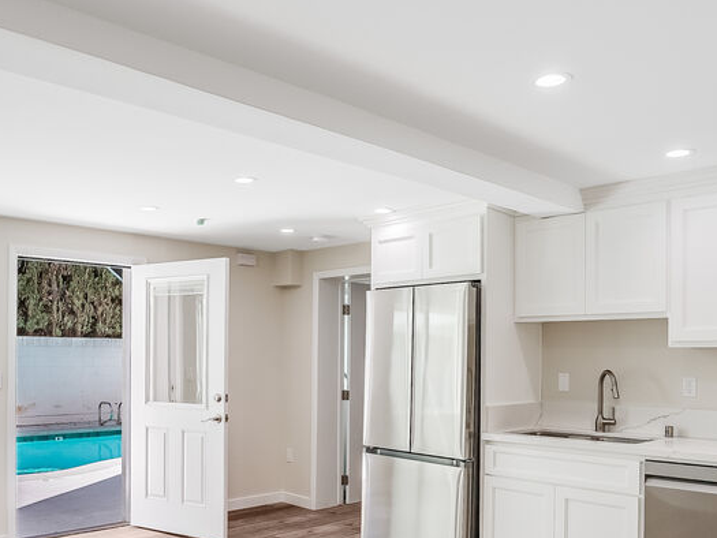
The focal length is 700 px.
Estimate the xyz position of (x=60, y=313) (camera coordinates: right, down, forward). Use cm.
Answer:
(-403, 61, 915)

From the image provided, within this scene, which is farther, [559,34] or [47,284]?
[47,284]

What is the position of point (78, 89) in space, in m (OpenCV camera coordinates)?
(-0.96, -0.60, 2.41)

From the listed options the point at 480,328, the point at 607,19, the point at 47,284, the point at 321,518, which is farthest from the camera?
the point at 47,284

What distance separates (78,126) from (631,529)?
127 inches

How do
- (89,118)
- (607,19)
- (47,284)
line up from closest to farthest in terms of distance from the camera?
(607,19) → (89,118) → (47,284)

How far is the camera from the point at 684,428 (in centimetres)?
401

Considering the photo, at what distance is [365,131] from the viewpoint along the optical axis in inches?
115

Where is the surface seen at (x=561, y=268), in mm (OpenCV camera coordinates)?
(1196, 17, 4317)

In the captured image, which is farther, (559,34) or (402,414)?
(402,414)

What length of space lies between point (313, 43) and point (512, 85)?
2.67 ft

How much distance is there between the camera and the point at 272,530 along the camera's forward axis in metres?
5.26

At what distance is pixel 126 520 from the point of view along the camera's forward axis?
536cm

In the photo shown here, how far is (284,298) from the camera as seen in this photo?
6535mm

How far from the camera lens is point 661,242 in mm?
3956

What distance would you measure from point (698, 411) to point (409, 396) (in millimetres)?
1620

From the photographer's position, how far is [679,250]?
3.88 meters

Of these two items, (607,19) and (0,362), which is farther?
(0,362)

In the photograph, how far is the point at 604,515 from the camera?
3589 millimetres

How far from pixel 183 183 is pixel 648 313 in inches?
105

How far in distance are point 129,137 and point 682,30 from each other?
217 centimetres

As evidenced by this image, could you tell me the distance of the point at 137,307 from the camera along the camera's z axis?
546 cm

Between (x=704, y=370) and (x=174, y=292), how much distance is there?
3640 millimetres
